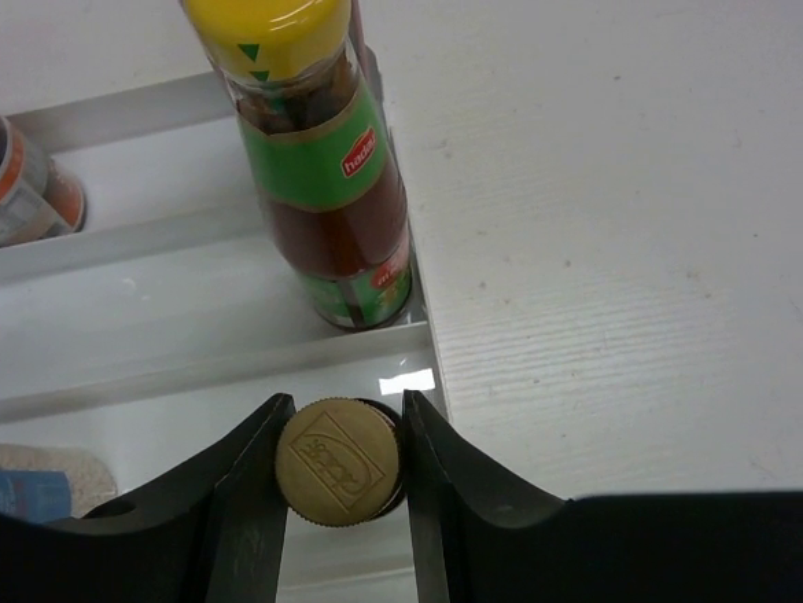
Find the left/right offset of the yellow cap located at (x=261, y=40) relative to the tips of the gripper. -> Left: 0.015m.
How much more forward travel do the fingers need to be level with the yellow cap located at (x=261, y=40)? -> About 0.029m.
